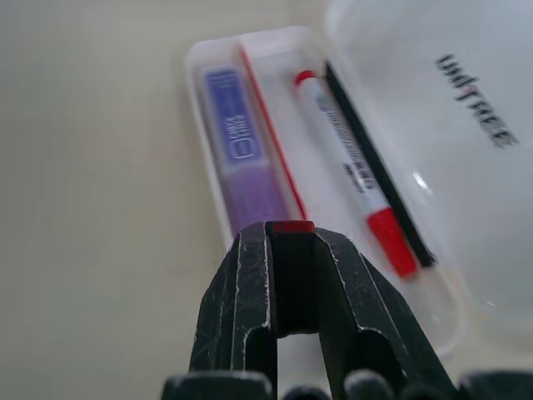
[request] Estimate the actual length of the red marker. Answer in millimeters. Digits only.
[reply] 127
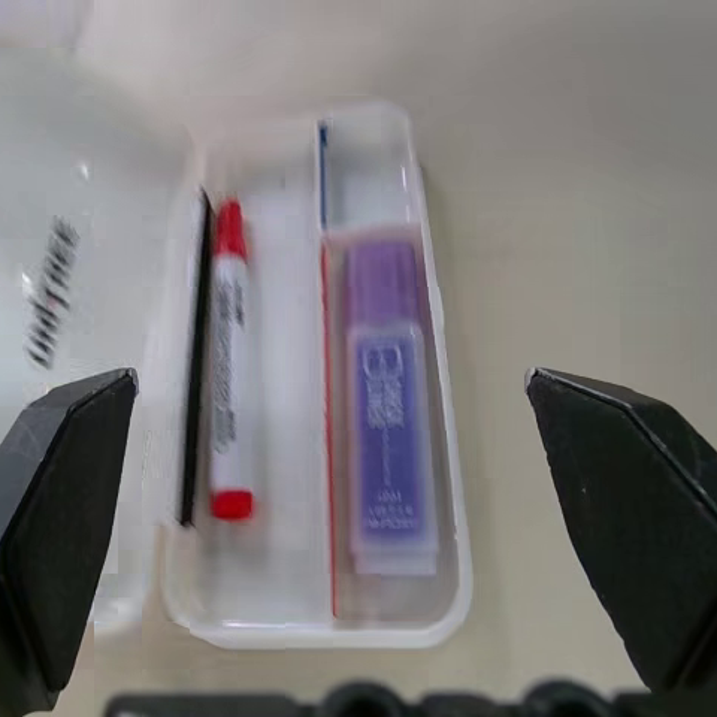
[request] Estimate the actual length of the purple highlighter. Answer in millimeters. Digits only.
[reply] 113
